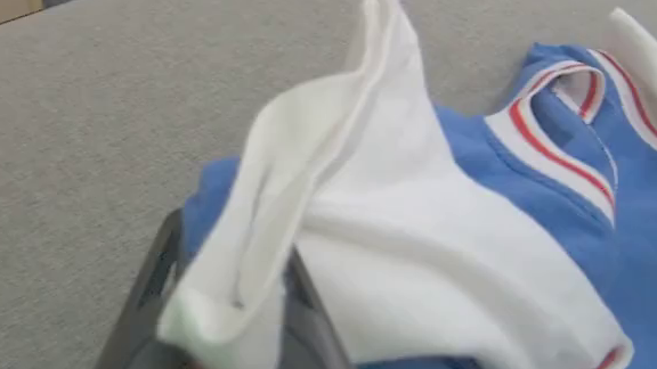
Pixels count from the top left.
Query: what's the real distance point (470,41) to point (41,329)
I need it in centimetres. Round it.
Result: approx 28 centimeters
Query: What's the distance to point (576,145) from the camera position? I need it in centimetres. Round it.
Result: Estimated at 28 centimeters.
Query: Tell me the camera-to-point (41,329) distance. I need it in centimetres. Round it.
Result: I'd say 17 centimeters.
